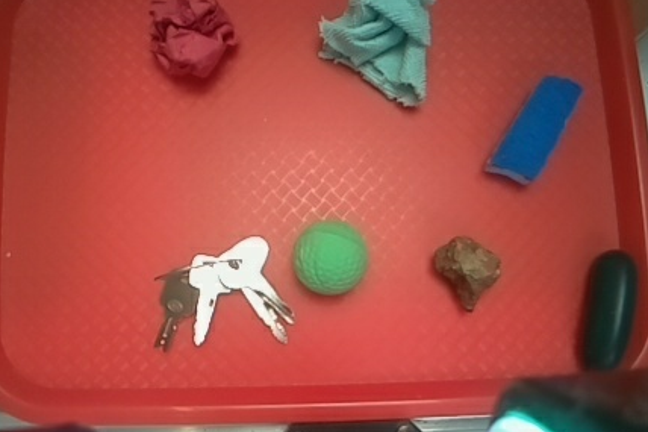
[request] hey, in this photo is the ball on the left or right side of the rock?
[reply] left
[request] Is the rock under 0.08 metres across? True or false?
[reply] True
